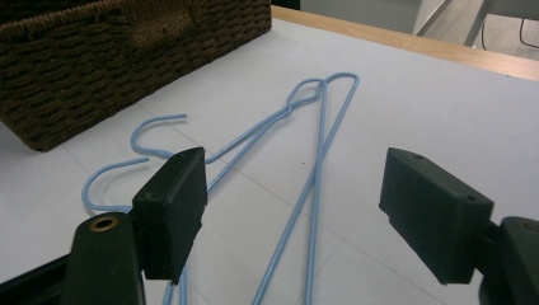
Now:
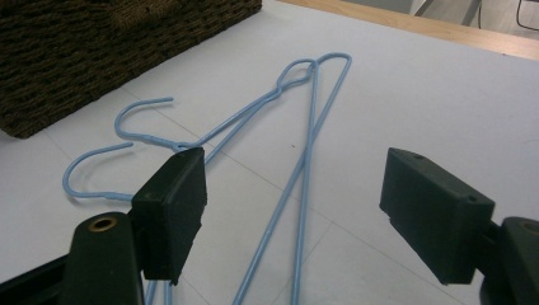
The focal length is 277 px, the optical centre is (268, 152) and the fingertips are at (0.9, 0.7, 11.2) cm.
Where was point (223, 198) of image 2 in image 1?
[235, 215]
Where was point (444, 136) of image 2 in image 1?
[450, 155]
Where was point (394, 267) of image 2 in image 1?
[404, 284]
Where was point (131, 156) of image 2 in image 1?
[146, 171]
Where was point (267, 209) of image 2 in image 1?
[279, 225]
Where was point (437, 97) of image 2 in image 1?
[443, 116]
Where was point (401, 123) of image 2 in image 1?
[408, 142]
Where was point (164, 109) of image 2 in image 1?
[178, 126]
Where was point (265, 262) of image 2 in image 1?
[277, 277]
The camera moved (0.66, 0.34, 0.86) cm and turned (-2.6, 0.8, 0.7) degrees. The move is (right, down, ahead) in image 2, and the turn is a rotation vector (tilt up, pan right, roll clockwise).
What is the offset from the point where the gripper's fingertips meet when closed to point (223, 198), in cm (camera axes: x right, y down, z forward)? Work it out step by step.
In image 1: (235, 215)
Lens distortion: small
With the camera's turn undone = (235, 215) rotated by (2.6, -0.8, -0.7) degrees = (232, 202)
Parallax in x = 232 − 223 = 9 px, too small to triangulate
Depth by eye ≈ 21.7 cm
Right of the camera = (x − centre x) × depth ÷ focal length = (223 − 268) × 21.7 ÷ 277 = -3.5 cm
Down from the camera = (y − centre y) × depth ÷ focal length = (198 − 152) × 21.7 ÷ 277 = 3.6 cm
From the fingertips = (right, down, depth) − fingertips = (-3.5, 3.6, 21.7) − (0.9, 0.7, 11.2) = (-4.4, 2.9, 10.5) cm
Between the fingers? no
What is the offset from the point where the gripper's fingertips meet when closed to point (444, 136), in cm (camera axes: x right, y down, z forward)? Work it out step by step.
In image 1: (450, 155)
Lens distortion: small
With the camera's turn undone = (450, 155) rotated by (2.6, -0.8, -0.7) degrees = (445, 140)
Parallax in y = 140 − 136 = 4 px, too small to triangulate
Depth by eye ≈ 24.1 cm
Right of the camera = (x − centre x) × depth ÷ focal length = (444 − 268) × 24.1 ÷ 277 = 15.3 cm
Down from the camera = (y − centre y) × depth ÷ focal length = (136 − 152) × 24.1 ÷ 277 = -1.4 cm
From the fingertips = (right, down, depth) − fingertips = (15.3, -1.4, 24.1) − (0.9, 0.7, 11.2) = (14.4, -2.1, 12.9) cm
Between the fingers? no
